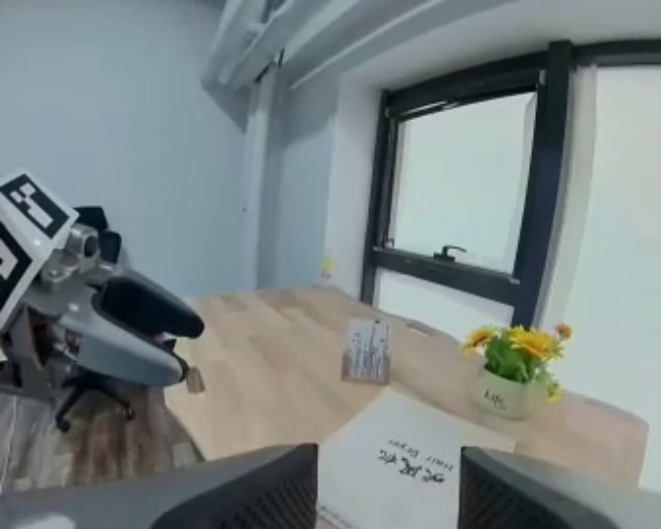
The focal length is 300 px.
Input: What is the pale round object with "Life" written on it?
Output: A flower pot
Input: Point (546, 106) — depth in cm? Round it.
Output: 76 centimetres
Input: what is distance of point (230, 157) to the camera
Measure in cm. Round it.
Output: 214 centimetres
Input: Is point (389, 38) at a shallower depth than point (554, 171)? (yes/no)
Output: No
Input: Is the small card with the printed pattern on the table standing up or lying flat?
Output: Standing upright
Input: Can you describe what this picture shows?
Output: A wooden table by a dark-framed window holds a pot of yellow flowers, a small upright card and a white sheet with writing on it, with gripper fingers in the foreground and another gripper device bearing black-and-white markers at the left.
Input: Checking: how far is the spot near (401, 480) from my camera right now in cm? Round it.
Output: 32 centimetres
